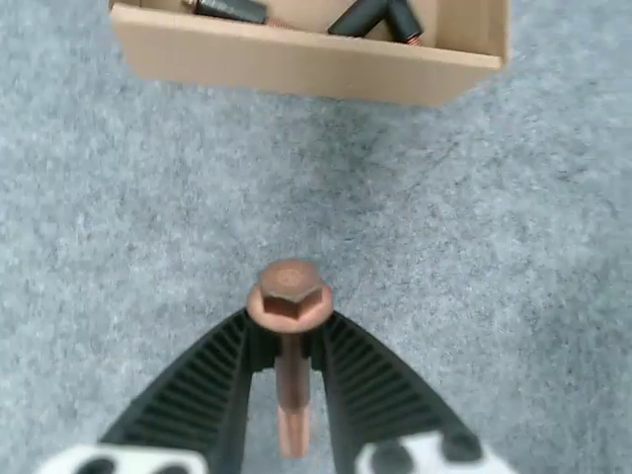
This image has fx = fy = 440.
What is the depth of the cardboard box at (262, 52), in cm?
22.1
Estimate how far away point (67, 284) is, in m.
0.242
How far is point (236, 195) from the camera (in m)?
0.263
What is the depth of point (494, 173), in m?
0.302
